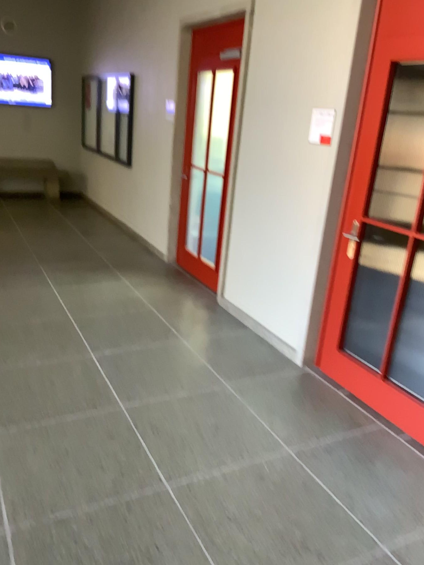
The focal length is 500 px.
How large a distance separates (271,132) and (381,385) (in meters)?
1.96

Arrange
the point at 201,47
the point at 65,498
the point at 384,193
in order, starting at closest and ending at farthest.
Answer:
the point at 65,498 → the point at 384,193 → the point at 201,47

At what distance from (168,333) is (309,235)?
133 centimetres

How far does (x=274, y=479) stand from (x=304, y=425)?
0.52 meters

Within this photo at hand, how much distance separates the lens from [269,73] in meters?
3.69

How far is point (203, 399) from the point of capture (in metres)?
3.07

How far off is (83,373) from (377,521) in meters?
1.90

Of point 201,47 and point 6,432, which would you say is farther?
point 201,47

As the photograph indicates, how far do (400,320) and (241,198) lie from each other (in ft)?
5.14

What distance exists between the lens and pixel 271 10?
3.59 m

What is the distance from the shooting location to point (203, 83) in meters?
4.64

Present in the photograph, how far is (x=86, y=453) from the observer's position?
8.22ft

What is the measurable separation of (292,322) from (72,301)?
1.96 meters

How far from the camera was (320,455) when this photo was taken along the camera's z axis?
265 cm

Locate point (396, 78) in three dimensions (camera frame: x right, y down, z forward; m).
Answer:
(1.07, -1.19, 2.92)

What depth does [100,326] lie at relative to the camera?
3.94 metres

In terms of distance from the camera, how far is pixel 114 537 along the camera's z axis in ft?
6.68

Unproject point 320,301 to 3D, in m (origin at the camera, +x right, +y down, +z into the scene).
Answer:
(0.72, 0.12, 3.35)

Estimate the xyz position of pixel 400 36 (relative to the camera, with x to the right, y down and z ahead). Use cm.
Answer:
(102, -133, 271)

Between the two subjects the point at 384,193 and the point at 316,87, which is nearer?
the point at 316,87

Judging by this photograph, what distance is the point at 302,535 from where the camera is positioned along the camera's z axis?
2.12 metres

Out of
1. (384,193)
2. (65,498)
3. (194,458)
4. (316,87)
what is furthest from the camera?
(384,193)

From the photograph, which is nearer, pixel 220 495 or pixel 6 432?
pixel 220 495
